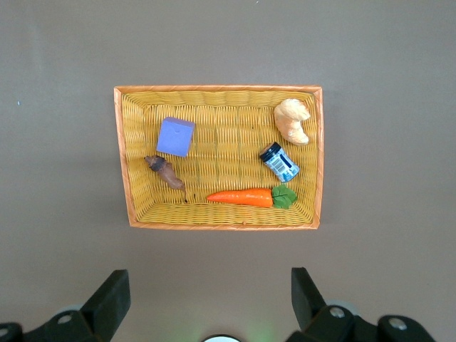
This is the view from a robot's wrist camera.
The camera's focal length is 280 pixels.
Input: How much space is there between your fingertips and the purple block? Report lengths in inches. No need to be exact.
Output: 16 in
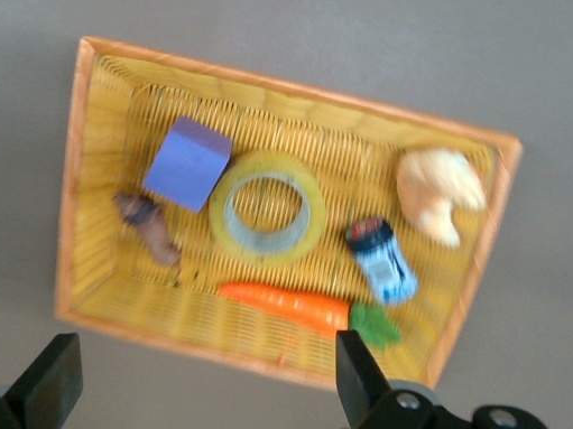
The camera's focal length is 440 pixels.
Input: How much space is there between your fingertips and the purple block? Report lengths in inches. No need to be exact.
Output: 9 in
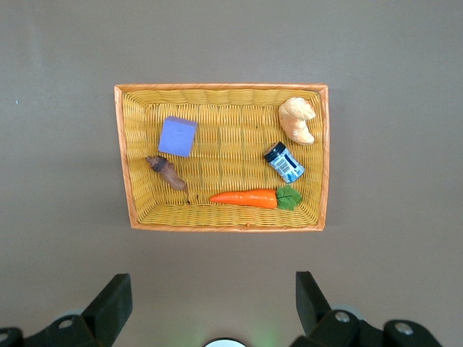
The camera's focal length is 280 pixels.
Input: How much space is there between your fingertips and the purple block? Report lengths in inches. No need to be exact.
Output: 16 in
